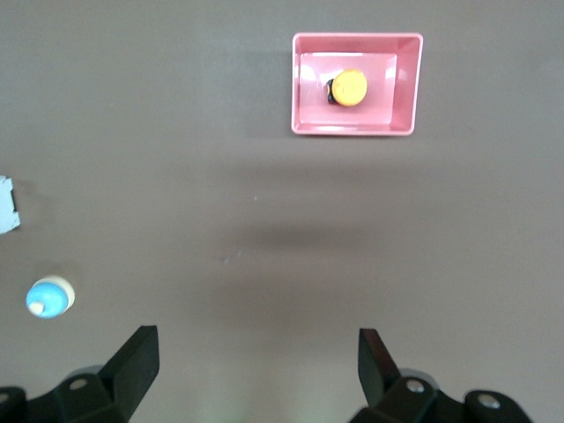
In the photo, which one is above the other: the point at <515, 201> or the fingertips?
The point at <515, 201>.

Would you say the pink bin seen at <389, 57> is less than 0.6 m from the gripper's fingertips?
yes

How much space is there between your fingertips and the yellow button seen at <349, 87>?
About 30.6 cm.

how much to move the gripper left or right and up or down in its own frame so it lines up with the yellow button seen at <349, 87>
8.6 cm right / 17.3 cm up.

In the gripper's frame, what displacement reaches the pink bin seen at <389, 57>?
15.1 cm right / 22.9 cm up / 30.9 cm forward.

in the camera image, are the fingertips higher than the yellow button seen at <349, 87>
No.

